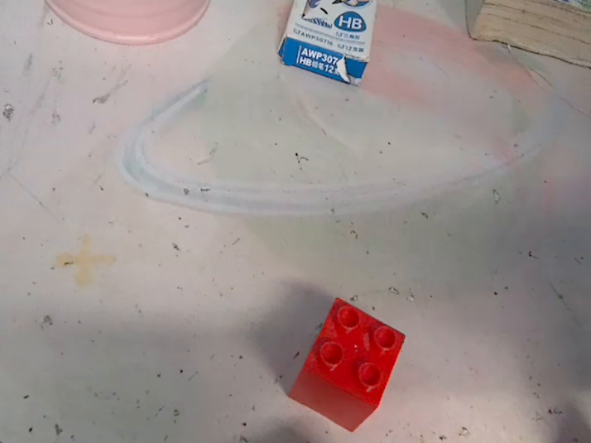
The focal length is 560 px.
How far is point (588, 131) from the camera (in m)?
0.36
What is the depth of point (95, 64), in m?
0.29
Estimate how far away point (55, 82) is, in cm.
28.5
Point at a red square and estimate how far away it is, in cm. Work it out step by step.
Location: (348, 368)
Endpoints: (311, 347), (386, 385)
Size in pixels = √((386 - 311)² + (385 - 347)²) = 84 px
Physical size ≈ 3.1 cm
Depth = focal length × physical size / size in pixels = 560 × 3.1 / 84 = 20.7 cm
